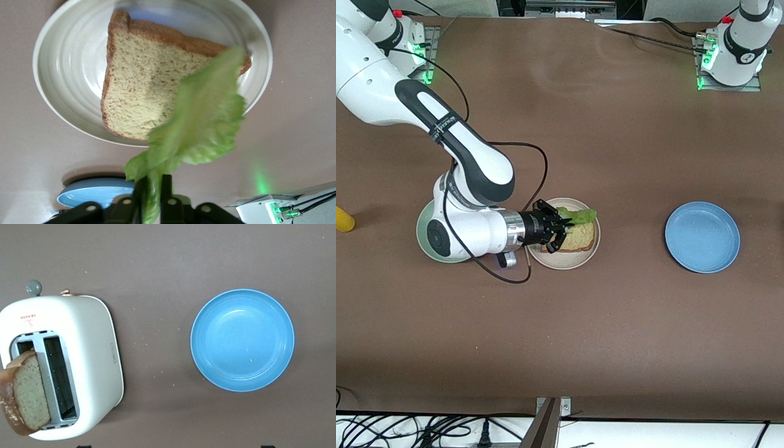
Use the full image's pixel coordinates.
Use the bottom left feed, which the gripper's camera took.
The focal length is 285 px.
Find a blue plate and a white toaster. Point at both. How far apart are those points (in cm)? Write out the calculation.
Blue plate: pixel (242, 339), depth ≈ 56.2 cm
White toaster: pixel (93, 333), depth ≈ 46.4 cm
Gap across the image ≈ 26.0 cm
Depth gap = 56.2 - 46.4 = 9.8 cm
Straight-line distance = √(gap across the image² + depth gap²) = √(26.0² + 9.8²) = 27.8 cm
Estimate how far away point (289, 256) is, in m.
0.544
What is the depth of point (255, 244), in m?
0.543
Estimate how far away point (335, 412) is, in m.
0.580
